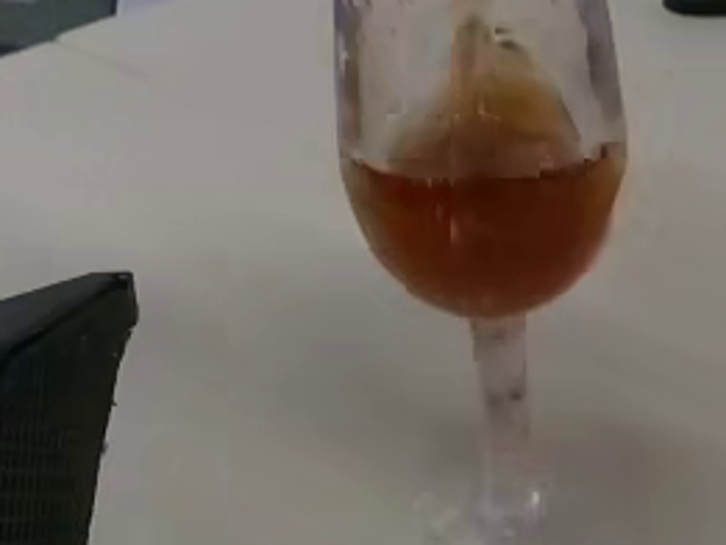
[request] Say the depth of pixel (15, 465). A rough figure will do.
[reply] Around 3 inches
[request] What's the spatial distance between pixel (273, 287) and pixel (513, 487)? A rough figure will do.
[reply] Around 6 inches
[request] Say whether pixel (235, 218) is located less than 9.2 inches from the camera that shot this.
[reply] No
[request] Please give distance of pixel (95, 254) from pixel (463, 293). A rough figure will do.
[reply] Around 11 inches
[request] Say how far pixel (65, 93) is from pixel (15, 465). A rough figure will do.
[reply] Around 25 inches
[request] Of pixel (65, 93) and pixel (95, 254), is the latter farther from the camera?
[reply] No
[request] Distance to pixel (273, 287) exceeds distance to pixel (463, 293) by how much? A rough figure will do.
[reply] Around 7 inches
